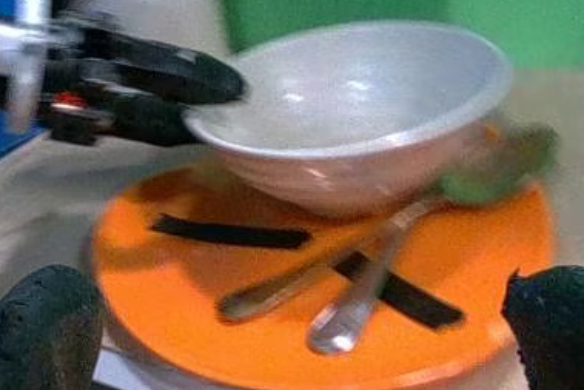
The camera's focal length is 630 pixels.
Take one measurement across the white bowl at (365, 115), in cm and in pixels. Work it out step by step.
Real size ≈ 13.4 cm
Endpoints: (215, 149), (508, 84)
Apparent size = √((508 − 215)² + (149 − 84)²) = 300 px
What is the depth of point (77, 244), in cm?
37.1
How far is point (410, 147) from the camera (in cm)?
25.2
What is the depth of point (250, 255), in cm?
31.6
